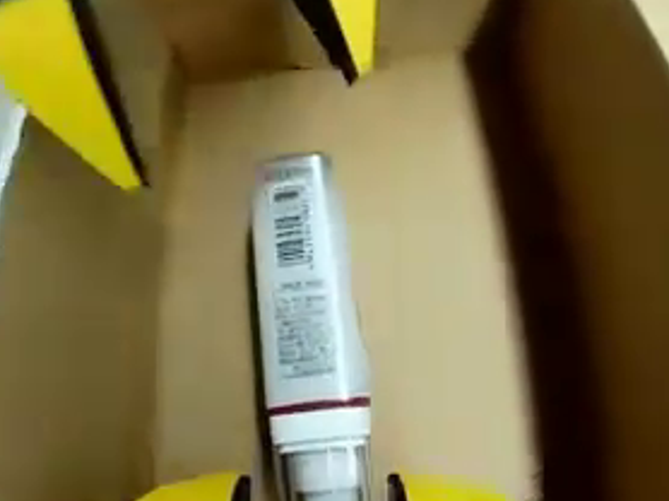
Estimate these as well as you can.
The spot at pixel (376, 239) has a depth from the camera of 17.9 cm.
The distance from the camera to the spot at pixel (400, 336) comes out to 16.5 cm.
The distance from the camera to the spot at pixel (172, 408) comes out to 16.4 cm.
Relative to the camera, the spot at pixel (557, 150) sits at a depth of 16.0 cm.
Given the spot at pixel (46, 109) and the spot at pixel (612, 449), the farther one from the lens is the spot at pixel (612, 449).
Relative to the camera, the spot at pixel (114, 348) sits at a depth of 14.1 cm.
